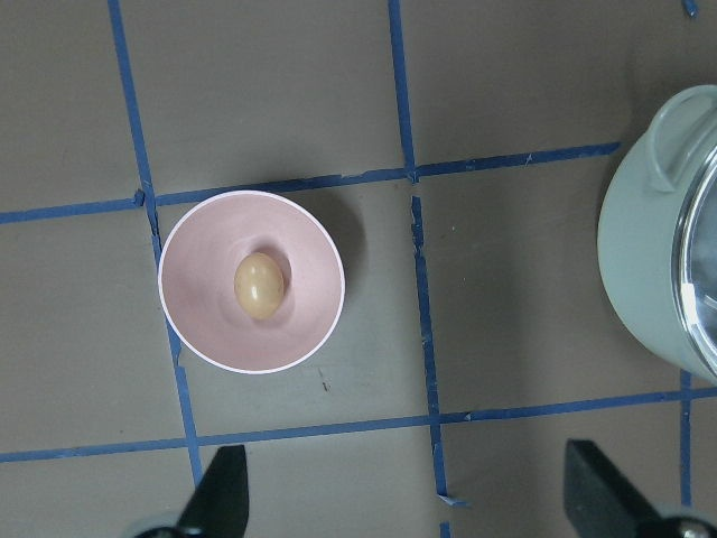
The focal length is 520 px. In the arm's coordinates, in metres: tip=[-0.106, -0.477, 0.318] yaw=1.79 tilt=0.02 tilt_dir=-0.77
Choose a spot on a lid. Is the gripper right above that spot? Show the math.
Lid: at (696, 260)
Where the gripper would land: (383, 289)
Error right in the picture ≈ 0.207 m
Error up in the picture ≈ 0.035 m
Picture right, in the arm's axes = (cos(yaw), sin(yaw)) = (cos(1.79), sin(1.79)) = (-0.217, 0.976)
Picture up, in the arm's axes = (-sin(yaw), cos(yaw)) = (-0.976, -0.217)
Move = error right × picture right + error up × picture up = 0.207 × (-0.217, 0.976) + 0.035 × (-0.976, -0.217) = (-0.079, 0.194) m
Target = tip + move = (-0.106, -0.477) + (-0.079, 0.194) = (-0.185, -0.283) m
Distance to move = √((-0.079)² + 0.194²) = 0.209 m
Lined up (within 0.02 m)? 0.209 ≥ 0.02, so no
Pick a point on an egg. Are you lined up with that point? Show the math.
Egg: at (258, 277)
Where the gripper would land: (383, 289)
Error right in the picture ≈ -0.107 m
Error up in the picture ≈ 0.019 m
Picture right, in the arm's axes = (cos(yaw), sin(yaw)) = (cos(1.79), sin(1.79)) = (-0.217, 0.976)
Picture up, in the arm's axes = (-sin(yaw), cos(yaw)) = (-0.976, -0.217)
Move = error right × picture right + error up × picture up = -0.107 × (-0.217, 0.976) + 0.019 × (-0.976, -0.217) = (0.005, -0.109) m
Target = tip + move = (-0.106, -0.477) + (0.005, -0.109) = (-0.101, -0.586) m
Distance to move = √(0.005² + (-0.109)²) = 0.109 m
Lined up (within 0.02 m)? 0.109 ≥ 0.02, so no
